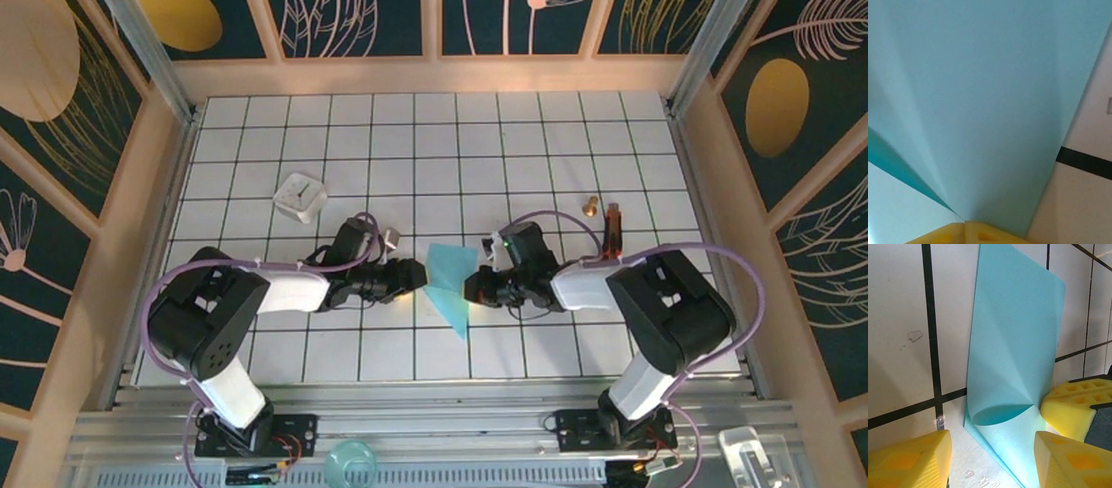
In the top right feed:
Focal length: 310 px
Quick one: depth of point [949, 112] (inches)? 3.7 in or so.
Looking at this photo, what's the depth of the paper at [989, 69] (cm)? Around 8.4 cm.
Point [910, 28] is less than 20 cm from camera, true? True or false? True
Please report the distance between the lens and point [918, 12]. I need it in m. About 0.099 m from the camera.
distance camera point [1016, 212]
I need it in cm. That's 8.4 cm.
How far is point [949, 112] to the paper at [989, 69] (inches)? Close to 0.8 in.
